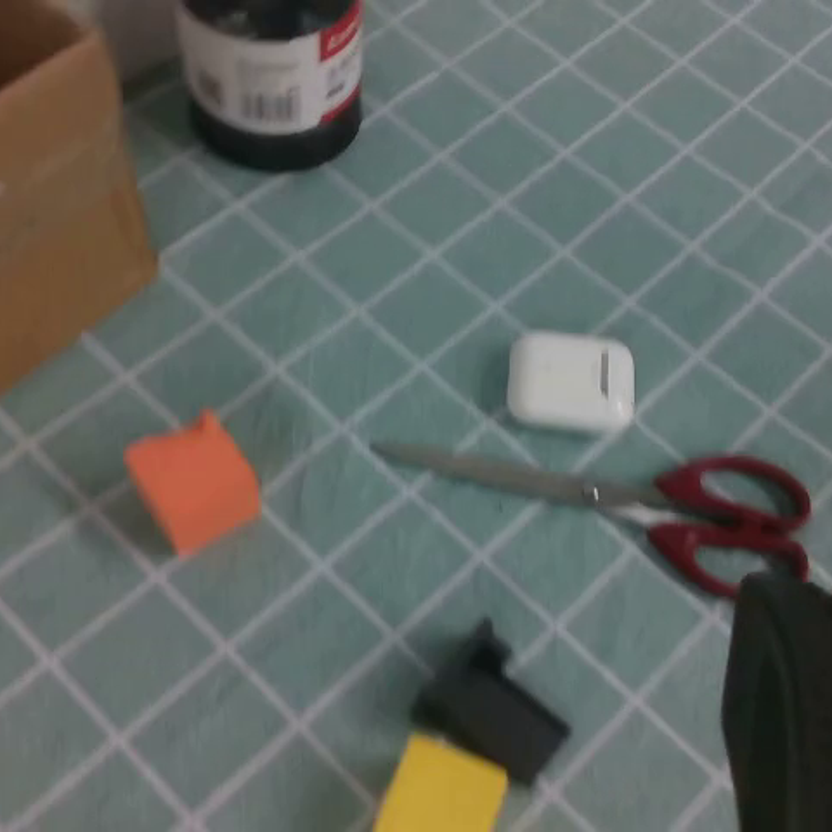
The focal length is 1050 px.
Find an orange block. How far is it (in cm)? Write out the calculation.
Location: (195, 481)
Edges: (149, 506), (239, 454)
Apparent size = √((239 − 149)² + (506 − 454)²) = 104 px
True size ≈ 3.8 cm
Depth = focal length × true size / apparent size = 1050 × 3.8 / 104 = 38.4 cm
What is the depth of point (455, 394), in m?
0.456
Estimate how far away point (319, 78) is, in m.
0.466
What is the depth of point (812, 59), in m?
0.566
